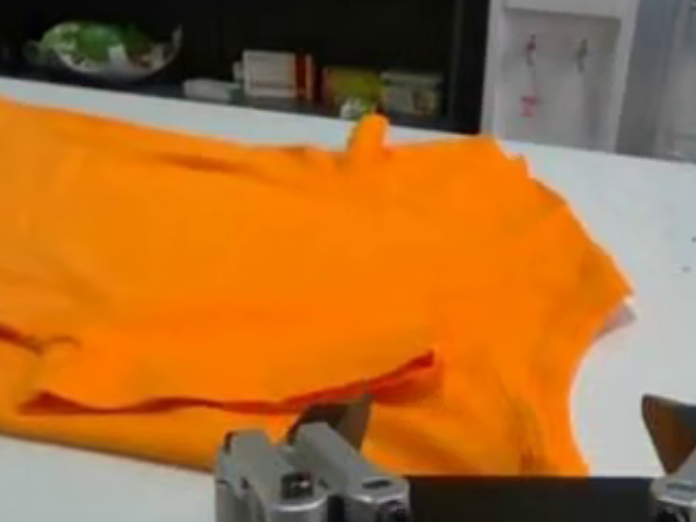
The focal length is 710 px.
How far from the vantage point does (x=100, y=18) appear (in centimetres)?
211.4

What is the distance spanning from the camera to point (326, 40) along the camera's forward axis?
1.918 m

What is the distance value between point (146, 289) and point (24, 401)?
0.087 metres

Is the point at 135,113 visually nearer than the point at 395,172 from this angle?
No

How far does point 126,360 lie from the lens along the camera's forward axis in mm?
320

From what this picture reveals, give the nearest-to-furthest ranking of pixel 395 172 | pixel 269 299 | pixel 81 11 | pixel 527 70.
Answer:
pixel 269 299
pixel 395 172
pixel 527 70
pixel 81 11

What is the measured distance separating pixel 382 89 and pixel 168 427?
5.318 feet

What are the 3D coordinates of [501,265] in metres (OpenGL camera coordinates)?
(0.087, -0.002, -0.390)

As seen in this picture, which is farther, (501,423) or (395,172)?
(395,172)

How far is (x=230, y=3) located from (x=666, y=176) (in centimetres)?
167.1

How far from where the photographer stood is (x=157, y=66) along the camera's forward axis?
197.4cm

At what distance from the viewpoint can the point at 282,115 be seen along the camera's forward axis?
25.14 inches

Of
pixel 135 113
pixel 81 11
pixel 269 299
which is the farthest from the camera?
pixel 81 11

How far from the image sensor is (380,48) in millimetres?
1876

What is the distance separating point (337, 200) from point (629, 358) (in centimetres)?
22.5

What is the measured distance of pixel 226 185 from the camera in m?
0.491

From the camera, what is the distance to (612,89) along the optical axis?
4.601 ft

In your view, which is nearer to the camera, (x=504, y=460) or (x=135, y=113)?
(x=504, y=460)

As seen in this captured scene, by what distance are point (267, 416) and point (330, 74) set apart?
1.689 m

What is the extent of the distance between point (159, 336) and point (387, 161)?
0.766ft

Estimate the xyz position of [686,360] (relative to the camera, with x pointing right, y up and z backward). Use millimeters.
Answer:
(156, -47, -309)

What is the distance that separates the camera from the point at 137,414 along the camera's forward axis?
290 mm

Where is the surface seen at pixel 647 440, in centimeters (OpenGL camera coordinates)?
(11.7, -7.1, -26.5)
